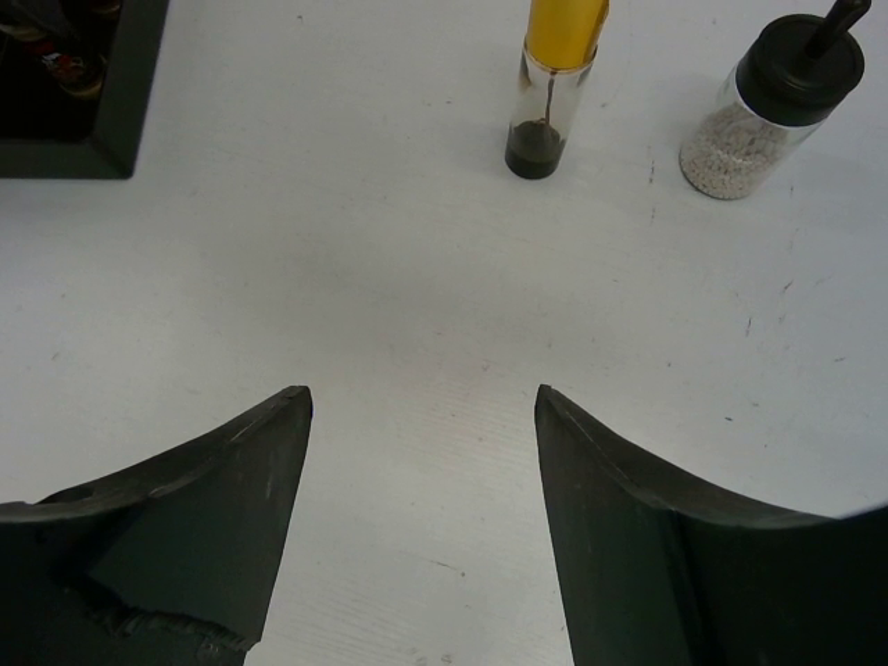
Question: if the hand moves 40 centimeters straight ahead, does it still fall short of the pale-filled jar located at (763, 118)
Options: No | Yes
Answer: No

Question: Quick one: lateral offset from the jaws to the pale-filled jar located at (763, 118)?
Options: left 19.9 centimeters | right 19.9 centimeters
Answer: right 19.9 centimeters

Question: How far does the TCP still need to travel forward to reach the level of the slim yellow-banded bottle located at (555, 83)?
Options: 15.9 centimeters | 23.6 centimeters
Answer: 23.6 centimeters

Question: Based on this wrist cam shot, is the slim yellow-banded bottle located at (555, 83) left of where the TCP is now?
Options: Yes | No
Answer: No

